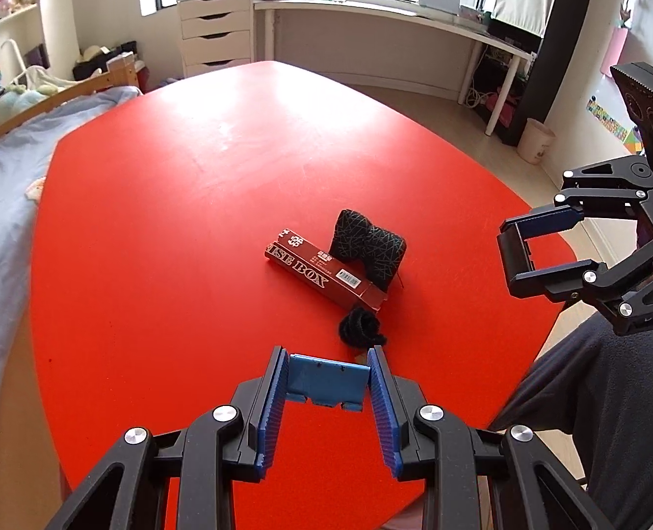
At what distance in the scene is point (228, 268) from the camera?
0.729ft

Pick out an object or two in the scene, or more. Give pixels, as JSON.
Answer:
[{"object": "long white desk", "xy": [384, 10]}]

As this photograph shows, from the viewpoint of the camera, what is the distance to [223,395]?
0.538ft

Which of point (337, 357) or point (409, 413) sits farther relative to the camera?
point (337, 357)

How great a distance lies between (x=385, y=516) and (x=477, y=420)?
85 mm

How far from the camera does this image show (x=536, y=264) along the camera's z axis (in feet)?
0.819

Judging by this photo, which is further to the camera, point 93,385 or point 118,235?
point 118,235

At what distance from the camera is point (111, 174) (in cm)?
29.8

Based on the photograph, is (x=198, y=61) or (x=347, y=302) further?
(x=198, y=61)

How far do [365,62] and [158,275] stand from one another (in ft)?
6.557

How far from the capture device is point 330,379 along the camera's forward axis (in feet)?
0.360

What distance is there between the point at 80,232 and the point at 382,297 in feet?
0.998

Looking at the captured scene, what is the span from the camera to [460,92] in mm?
1741

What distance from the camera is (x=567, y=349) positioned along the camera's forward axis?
29.0cm

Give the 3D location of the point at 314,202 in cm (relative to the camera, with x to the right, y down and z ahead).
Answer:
(-1.1, -5.8, 27.4)

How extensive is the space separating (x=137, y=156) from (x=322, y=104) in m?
0.278

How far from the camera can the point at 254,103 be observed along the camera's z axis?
414mm

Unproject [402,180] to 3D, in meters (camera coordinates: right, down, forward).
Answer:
(0.081, -0.091, 0.307)
